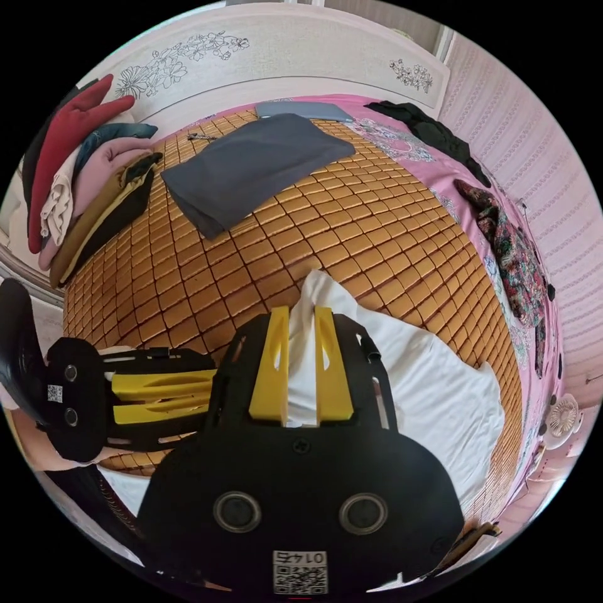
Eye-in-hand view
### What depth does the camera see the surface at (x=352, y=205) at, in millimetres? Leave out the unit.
204

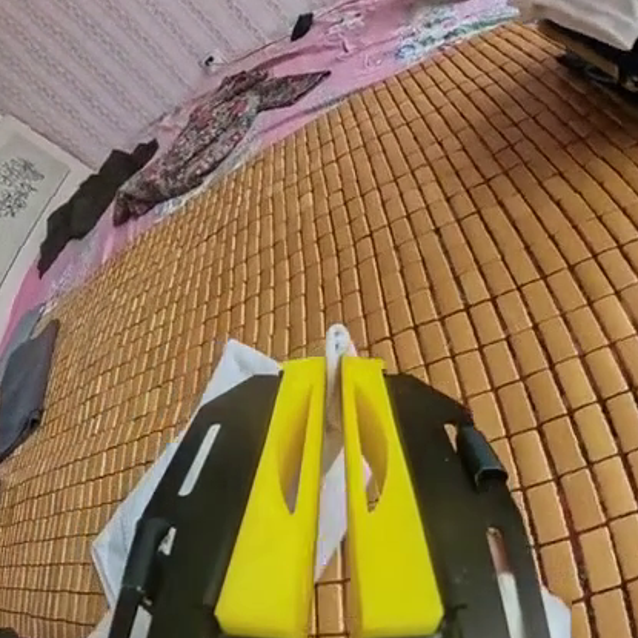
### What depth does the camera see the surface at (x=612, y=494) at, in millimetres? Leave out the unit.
200

